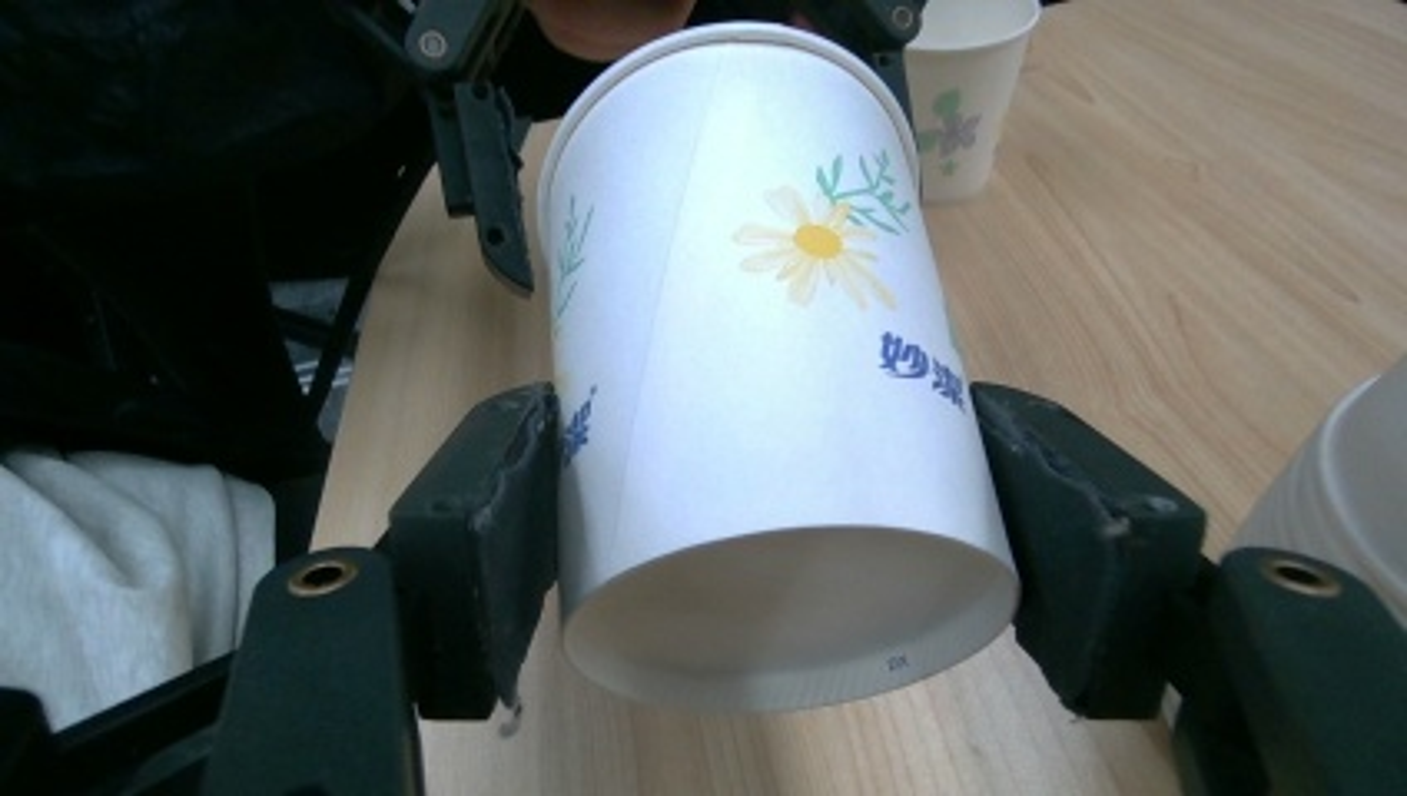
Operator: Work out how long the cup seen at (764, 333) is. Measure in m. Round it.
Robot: Taking its longest dimension, the cup seen at (764, 333) measures about 0.09 m.
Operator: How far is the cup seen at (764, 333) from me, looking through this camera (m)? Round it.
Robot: The distance between the lens and the cup seen at (764, 333) is 0.08 m.
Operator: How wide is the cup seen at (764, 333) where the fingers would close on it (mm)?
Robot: The cup seen at (764, 333) is roughly 47 mm across.
